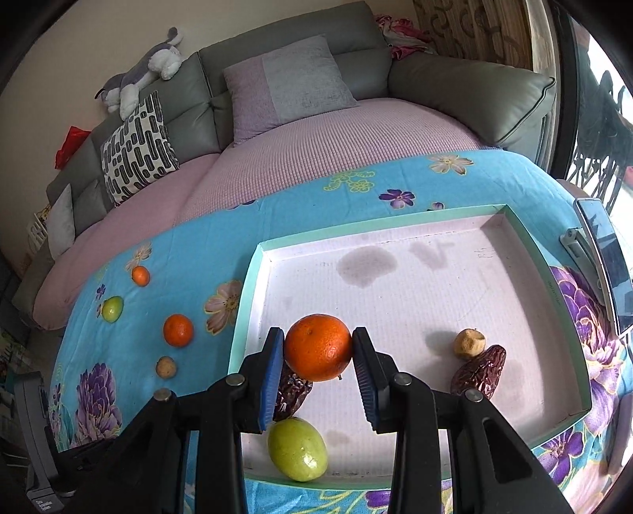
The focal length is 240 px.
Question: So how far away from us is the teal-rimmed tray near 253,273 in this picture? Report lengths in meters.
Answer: 0.247

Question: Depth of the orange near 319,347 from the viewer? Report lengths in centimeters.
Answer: 10.6

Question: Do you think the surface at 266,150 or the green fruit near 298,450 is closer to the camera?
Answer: green fruit near 298,450

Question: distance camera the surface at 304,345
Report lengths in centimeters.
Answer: 10.8

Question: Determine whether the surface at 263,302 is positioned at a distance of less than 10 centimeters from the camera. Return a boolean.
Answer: False

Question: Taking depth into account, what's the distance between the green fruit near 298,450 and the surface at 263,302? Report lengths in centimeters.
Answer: 15.6

